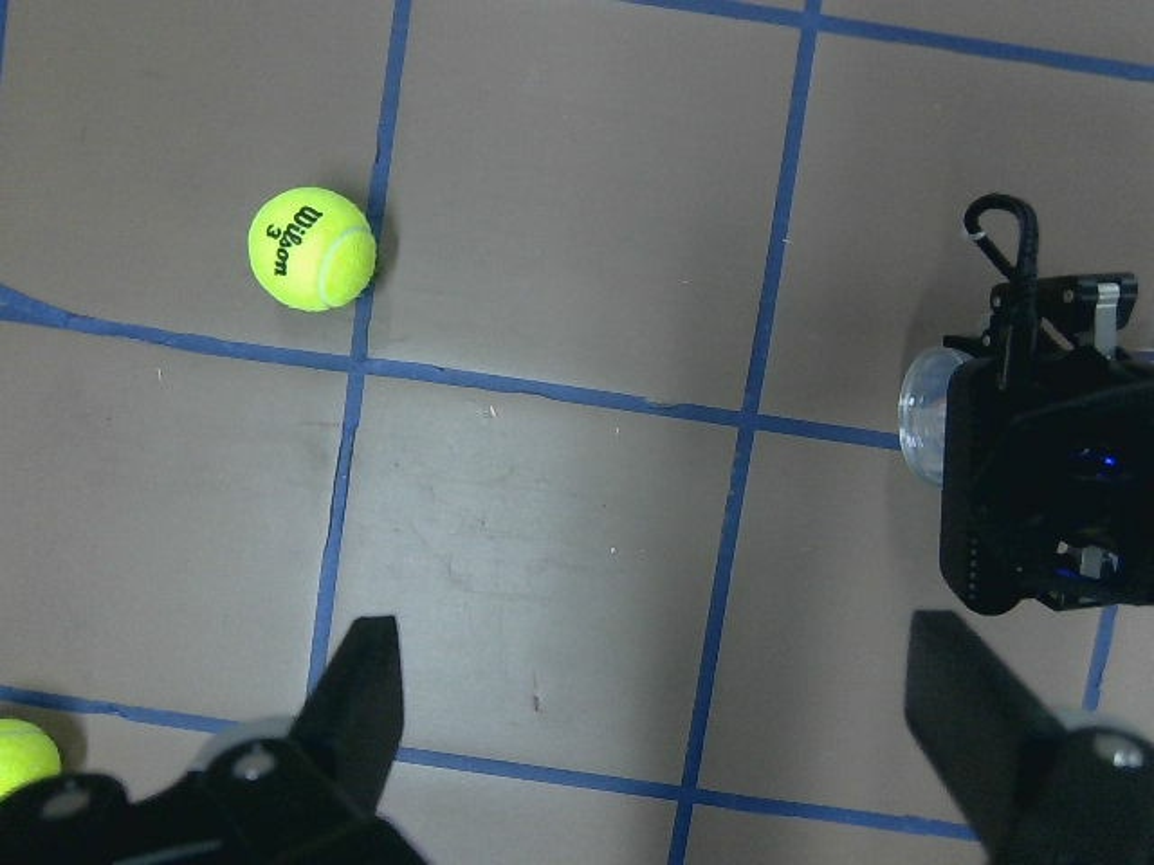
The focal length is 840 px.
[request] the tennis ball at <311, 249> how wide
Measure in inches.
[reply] 2.6 inches.
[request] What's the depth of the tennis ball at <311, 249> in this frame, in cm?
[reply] 43.7 centimetres.
